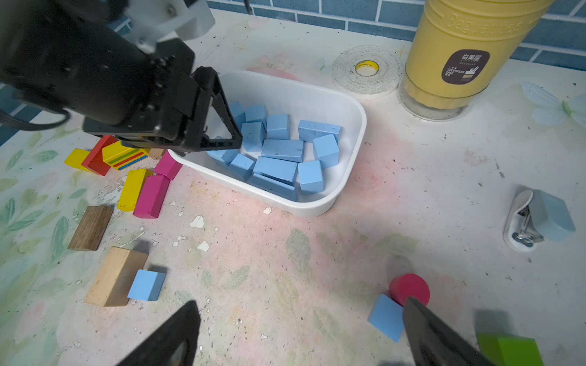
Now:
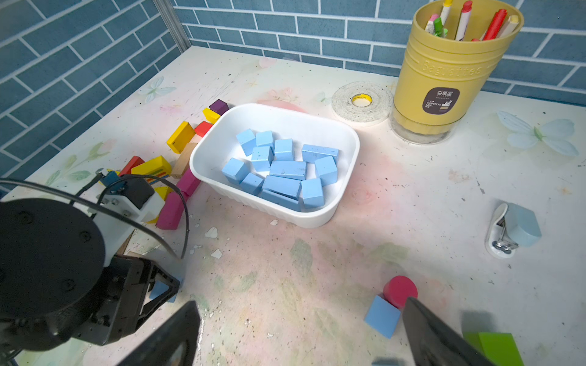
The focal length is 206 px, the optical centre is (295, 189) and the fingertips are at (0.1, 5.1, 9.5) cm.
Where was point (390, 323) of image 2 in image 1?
[397, 324]
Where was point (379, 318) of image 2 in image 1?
[385, 318]
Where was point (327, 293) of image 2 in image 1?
[327, 290]
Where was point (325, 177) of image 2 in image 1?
[325, 159]
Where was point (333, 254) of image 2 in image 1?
[334, 246]
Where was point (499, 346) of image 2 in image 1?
[519, 349]
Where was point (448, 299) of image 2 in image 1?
[460, 297]
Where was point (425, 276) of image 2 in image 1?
[436, 272]
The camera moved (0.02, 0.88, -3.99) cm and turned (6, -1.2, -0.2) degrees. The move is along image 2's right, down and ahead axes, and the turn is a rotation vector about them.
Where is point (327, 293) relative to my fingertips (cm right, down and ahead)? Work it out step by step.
Match in image 1: (327, 290)
Lens distortion: small
With the camera's turn undone = (327, 290) rotated by (-6, 1.2, 0.2) degrees = (333, 319)
Shift in y = 319 - 293 = 26 px
Pixels from centre = 319 - 189 = 130 px
Depth = (focal length * move down - pixels from centre * move ahead) / shift = (206 * 0.88 - 130 * (-3.99)) / 26 = (181.28 - (-518.7)) / 26 = 699.98 / 26 = 26.9 cm
Right of the camera: about 4.1 cm
Down from the camera: about 12.6 cm
From the fingertips = (right, down, depth) - fingertips = (4.1, 12.6, 26.9) - (0.1, 5.1, 9.5) = (4.0, 7.5, 17.4) cm
Is that point where the fingertips would close? no
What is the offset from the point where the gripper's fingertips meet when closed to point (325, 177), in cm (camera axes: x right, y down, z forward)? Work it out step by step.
Match in image 1: (325, 159)
Lens distortion: small
With the camera's turn undone = (325, 159) rotated by (-6, 1.2, 0.2) degrees = (329, 181)
Shift in x = 329 - 325 = 4 px, too small to triangulate
Estimated depth: about 32.8 cm
Right of the camera = (x - centre x) * depth / focal length = (325 - 295) * 32.8 / 206 = 4.8 cm
Down from the camera = (y - centre y) * depth / focal length = (177 - 189) * 32.8 / 206 = -1.9 cm
From the fingertips = (right, down, depth) - fingertips = (4.8, -1.9, 32.8) - (0.1, 5.1, 9.5) = (4.7, -7.0, 23.3) cm
Is that point where the fingertips would close? no
